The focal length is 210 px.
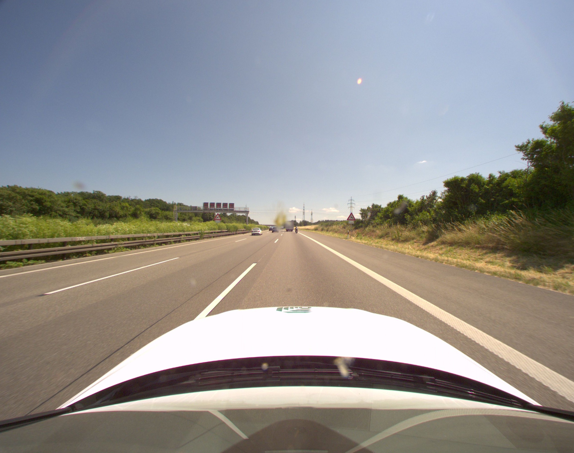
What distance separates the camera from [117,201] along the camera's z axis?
4567cm

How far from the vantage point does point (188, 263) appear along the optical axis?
30.4 feet

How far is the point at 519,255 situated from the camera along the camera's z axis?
8499mm

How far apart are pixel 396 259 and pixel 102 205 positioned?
52.5m

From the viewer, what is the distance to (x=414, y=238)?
16.7 meters

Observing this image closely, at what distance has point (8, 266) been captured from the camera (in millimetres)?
8245

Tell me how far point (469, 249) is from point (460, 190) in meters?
6.43

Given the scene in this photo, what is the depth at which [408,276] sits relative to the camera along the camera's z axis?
624cm

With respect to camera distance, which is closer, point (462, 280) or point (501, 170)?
point (462, 280)

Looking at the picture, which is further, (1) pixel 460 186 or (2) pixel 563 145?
(1) pixel 460 186

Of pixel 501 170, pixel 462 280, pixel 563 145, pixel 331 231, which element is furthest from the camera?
pixel 331 231

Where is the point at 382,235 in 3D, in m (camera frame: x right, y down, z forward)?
(9.44, 1.07, 22.17)

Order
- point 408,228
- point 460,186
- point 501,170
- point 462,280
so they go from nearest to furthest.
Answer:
1. point 462,280
2. point 501,170
3. point 460,186
4. point 408,228

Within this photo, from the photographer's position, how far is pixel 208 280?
6.20 meters

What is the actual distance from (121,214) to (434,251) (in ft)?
186

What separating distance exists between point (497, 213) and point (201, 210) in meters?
62.8

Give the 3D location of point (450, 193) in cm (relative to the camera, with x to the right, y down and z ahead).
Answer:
(1223, -244, 1650)

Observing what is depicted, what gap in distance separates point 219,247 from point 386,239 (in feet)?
49.7

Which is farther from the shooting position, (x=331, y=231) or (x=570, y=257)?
(x=331, y=231)

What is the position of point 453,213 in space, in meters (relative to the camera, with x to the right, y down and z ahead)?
(11.15, -0.78, 14.75)

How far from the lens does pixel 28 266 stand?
8.60 metres

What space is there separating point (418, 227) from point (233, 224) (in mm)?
31938

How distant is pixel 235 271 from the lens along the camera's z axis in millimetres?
7401
